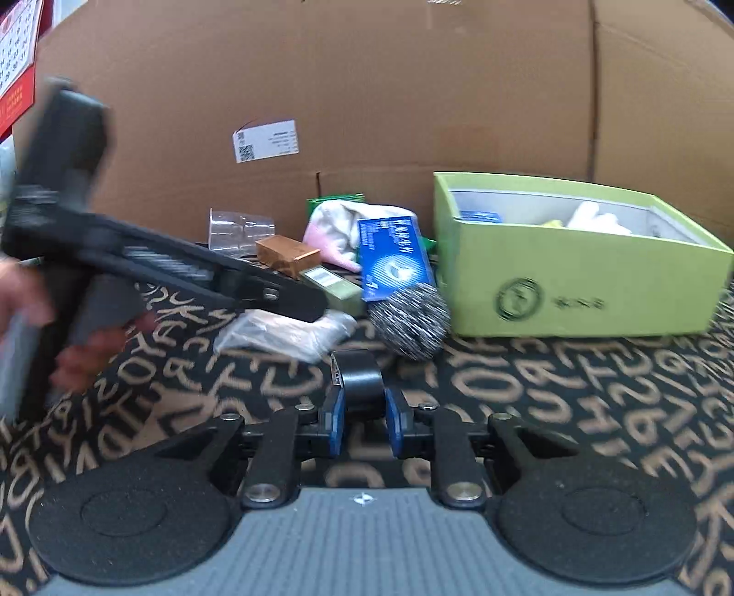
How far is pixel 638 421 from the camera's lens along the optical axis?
0.497 feet

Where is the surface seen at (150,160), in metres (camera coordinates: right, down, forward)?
(-0.288, -0.203, 0.365)

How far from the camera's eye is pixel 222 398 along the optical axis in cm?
19.4

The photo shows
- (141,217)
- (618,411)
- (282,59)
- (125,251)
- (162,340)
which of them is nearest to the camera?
(125,251)

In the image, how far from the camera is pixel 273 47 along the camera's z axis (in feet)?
0.937

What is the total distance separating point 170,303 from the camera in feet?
0.977

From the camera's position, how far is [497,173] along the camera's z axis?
0.315 metres

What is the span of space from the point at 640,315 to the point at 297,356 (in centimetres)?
26.7

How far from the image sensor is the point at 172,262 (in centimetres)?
12.5

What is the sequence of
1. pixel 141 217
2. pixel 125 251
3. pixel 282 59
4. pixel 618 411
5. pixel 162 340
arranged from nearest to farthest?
pixel 125 251 < pixel 618 411 < pixel 162 340 < pixel 282 59 < pixel 141 217

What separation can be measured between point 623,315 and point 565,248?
86 millimetres

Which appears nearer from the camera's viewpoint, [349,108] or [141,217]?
[349,108]

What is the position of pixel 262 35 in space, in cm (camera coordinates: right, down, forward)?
(-11.3, -30.6, 27.7)

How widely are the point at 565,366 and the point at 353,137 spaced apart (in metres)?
0.305

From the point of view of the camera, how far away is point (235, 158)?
1.186 feet

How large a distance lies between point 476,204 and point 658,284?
0.651 feet

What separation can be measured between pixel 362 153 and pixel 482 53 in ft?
0.594

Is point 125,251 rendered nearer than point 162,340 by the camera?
Yes

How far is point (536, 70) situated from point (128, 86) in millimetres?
508

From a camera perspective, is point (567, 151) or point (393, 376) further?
point (567, 151)

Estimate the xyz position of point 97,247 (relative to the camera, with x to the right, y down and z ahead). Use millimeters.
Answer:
(-110, -26, 108)

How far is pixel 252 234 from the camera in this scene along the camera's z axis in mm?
367

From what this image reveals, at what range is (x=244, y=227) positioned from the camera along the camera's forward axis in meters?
0.362
